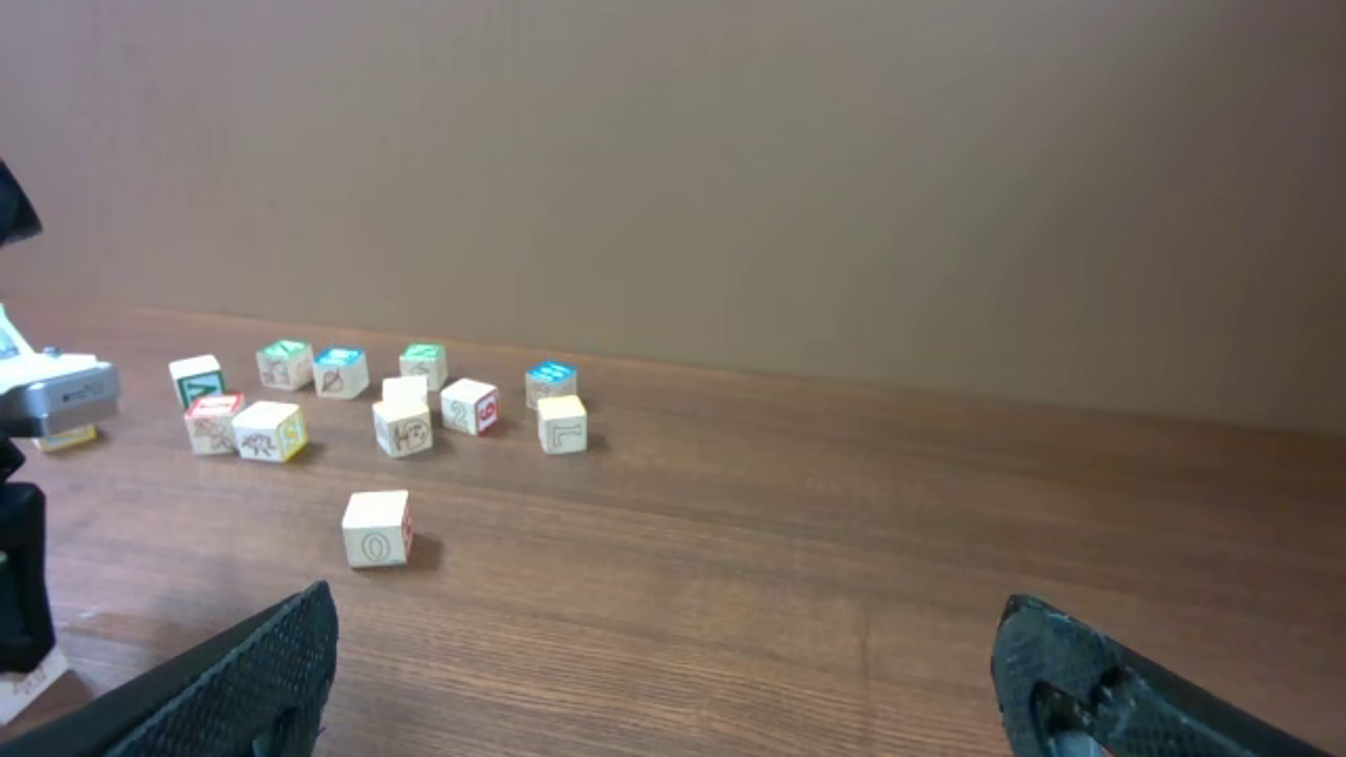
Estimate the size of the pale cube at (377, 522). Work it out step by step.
True size ≈ 3.8 cm
Opposite edges: (377, 493), (377, 564)
Apparent size = 564 − 493 = 71 px
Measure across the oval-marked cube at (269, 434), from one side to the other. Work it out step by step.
True size ≈ 3.8 cm
Opposite edges: (269, 402), (269, 459)
Apparent size = 459 − 402 = 57 px
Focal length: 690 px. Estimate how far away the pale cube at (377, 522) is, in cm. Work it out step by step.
Depth = focal length × true size / apparent size = 690 × 3.8 / 71 = 36.9 cm
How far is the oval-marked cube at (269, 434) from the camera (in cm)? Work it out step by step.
Depth = focal length × true size / apparent size = 690 × 3.8 / 57 = 46.0 cm
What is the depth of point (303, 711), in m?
0.09
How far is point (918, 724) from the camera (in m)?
0.30
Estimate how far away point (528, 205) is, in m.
0.60
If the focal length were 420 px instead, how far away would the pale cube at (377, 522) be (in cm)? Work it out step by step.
Depth = focal length × true size / apparent size = 420 × 3.8 / 71 = 22.5 cm
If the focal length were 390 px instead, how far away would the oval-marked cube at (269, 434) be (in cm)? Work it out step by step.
Depth = focal length × true size / apparent size = 390 × 3.8 / 57 = 26.0 cm
